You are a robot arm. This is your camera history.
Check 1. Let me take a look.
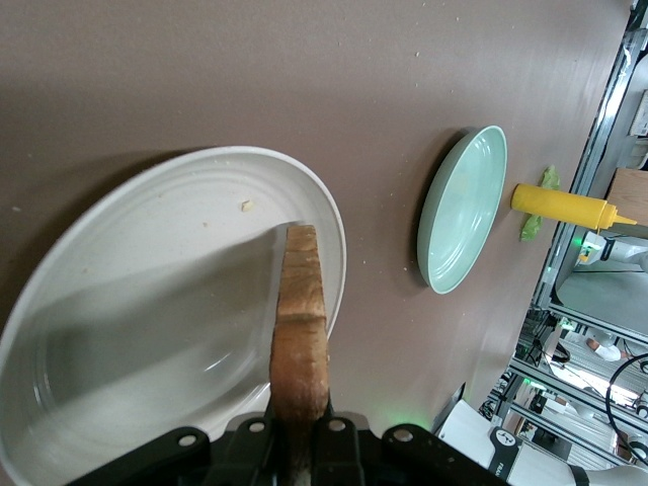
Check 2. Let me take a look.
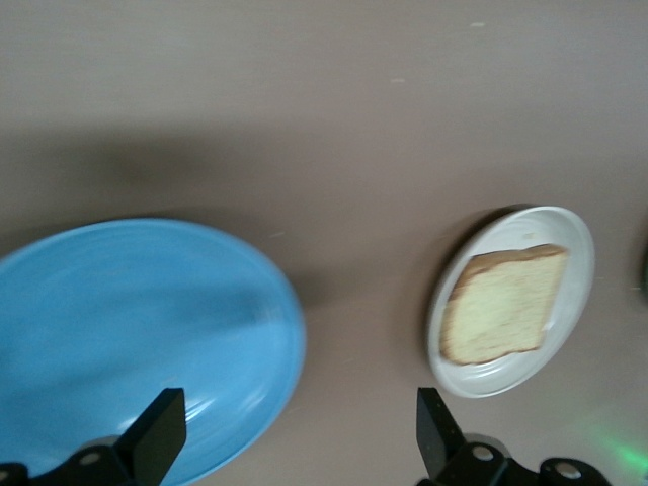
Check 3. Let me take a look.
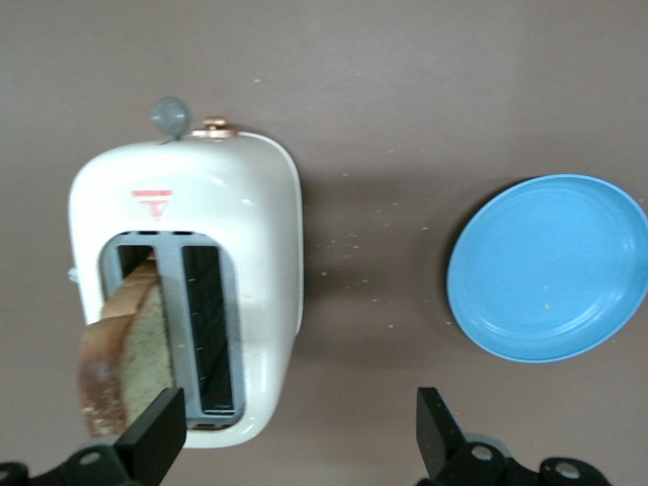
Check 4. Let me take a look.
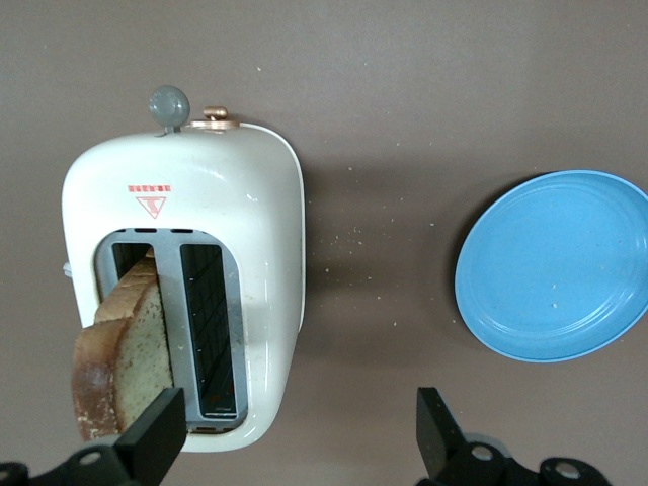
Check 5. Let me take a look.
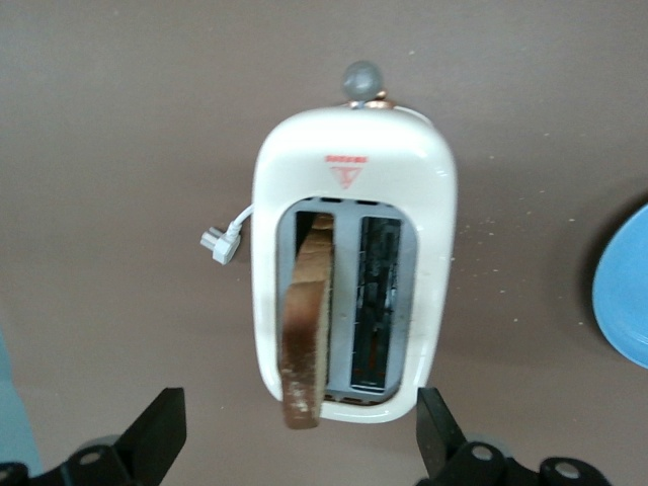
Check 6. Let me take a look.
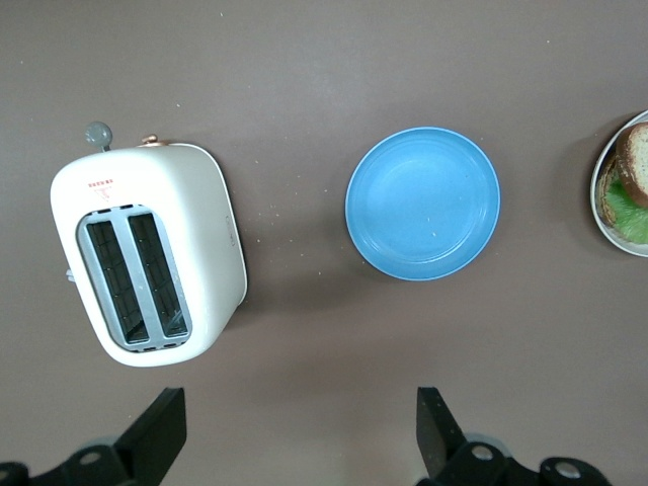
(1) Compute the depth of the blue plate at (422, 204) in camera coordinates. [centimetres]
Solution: Estimated at 52.1cm.
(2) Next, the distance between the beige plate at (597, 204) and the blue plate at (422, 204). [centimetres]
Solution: They're about 22.8cm apart.
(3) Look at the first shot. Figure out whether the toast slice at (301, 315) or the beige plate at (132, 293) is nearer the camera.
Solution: The toast slice, by the look of it.
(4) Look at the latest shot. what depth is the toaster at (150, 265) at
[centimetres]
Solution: Around 40.1cm.
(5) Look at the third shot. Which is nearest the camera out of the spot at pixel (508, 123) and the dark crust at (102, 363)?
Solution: The dark crust at (102, 363) sits closer.
